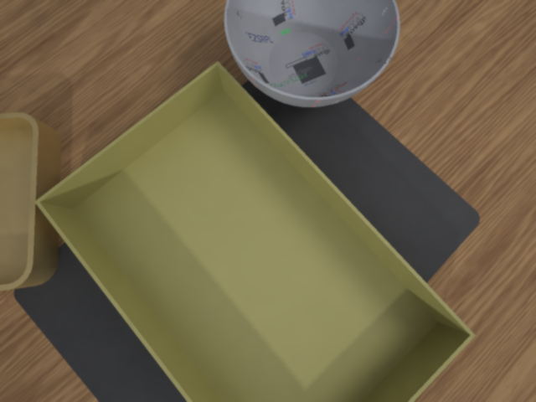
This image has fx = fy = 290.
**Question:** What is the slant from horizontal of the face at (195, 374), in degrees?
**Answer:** ~90°

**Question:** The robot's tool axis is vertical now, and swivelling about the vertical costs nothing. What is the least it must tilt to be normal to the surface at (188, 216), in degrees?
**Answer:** ~0°

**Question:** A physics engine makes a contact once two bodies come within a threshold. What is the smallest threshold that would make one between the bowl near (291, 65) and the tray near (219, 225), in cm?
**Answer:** ~0.9 cm

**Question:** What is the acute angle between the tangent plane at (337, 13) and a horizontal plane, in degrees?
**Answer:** ~49°

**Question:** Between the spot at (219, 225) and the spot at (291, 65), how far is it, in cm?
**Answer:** ~19.4 cm

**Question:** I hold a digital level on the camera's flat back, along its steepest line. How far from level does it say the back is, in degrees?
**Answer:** ~10°

